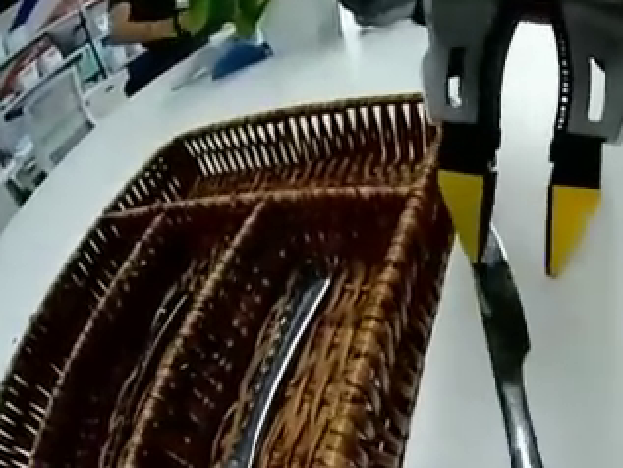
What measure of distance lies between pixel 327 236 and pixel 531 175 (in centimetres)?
13.3

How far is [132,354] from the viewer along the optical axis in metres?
0.228

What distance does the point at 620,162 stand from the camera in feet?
0.714

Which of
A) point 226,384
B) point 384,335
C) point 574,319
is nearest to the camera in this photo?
point 384,335

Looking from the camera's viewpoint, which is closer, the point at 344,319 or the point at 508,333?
the point at 508,333

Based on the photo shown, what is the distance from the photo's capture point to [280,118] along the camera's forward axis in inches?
11.71

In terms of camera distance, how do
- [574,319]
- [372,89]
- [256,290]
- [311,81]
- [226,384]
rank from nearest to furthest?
[574,319]
[226,384]
[256,290]
[372,89]
[311,81]

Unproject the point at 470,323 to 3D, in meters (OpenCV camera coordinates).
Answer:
(0.070, 0.039, 0.170)

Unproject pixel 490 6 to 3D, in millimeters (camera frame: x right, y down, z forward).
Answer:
(58, -92, 135)

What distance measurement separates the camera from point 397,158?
0.274 meters

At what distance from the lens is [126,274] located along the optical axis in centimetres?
23.0

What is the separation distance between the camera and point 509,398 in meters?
0.137

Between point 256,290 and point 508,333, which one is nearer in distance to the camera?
point 508,333

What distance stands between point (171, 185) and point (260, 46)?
0.472 meters

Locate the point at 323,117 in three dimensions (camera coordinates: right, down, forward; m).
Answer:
(0.004, -0.080, 0.282)

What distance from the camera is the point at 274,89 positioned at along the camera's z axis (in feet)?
1.743

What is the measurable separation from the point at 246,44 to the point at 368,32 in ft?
0.750

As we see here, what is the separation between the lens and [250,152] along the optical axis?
12.96 inches

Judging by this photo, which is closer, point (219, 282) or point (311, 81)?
point (219, 282)

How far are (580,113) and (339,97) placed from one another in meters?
0.313

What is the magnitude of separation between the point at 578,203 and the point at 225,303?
0.536 ft

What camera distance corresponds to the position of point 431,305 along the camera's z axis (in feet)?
0.574

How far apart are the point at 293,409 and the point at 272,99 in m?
0.411
